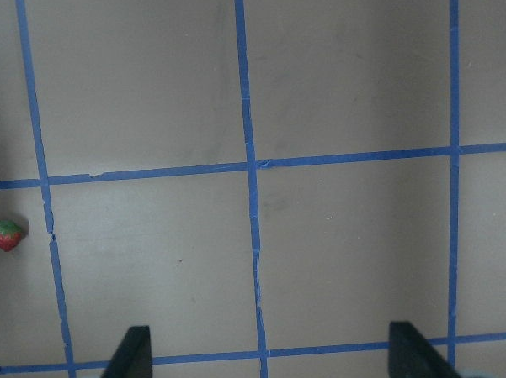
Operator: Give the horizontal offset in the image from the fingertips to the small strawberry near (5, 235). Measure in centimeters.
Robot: left 27.7
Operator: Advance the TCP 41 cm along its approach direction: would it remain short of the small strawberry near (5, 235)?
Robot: No.
